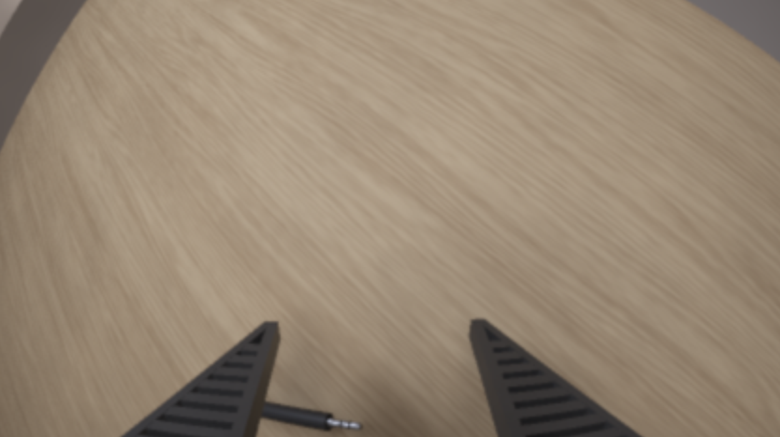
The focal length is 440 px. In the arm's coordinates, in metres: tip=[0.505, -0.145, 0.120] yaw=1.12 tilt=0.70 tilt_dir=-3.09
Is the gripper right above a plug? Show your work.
Plug: pixel (305, 417)
Where the gripper would land if lowered vertically: (403, 327)
Error right in the picture ≈ -0.039 m
Error up in the picture ≈ -0.038 m
Picture right, in the arm's axes = (cos(yaw), sin(yaw)) = (cos(1.12), sin(1.12)) = (0.436, 0.900)
Picture up, in the arm's axes = (-sin(yaw), cos(yaw)) = (-0.900, 0.436)
Move = error right × picture right + error up × picture up = -0.039 × (0.436, 0.900) + (-0.038) × (-0.900, 0.436) = (0.017, -0.052) m
New position = tip + move = (0.505, -0.145) + (0.017, -0.052) = (0.522, -0.197) m
Length of the move = √(0.017² + (-0.052)²) = 0.055 m
Lined up (within 0.02 m)? 0.055 ≥ 0.02, so no
